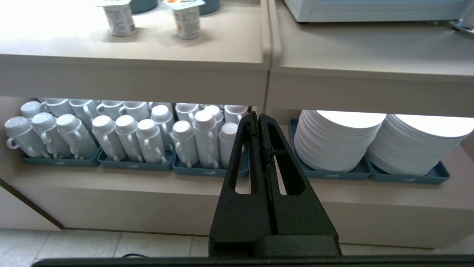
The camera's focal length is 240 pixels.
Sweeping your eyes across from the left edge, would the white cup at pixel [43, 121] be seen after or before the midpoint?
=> before
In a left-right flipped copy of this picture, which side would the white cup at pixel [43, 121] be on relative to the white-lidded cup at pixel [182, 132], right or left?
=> right
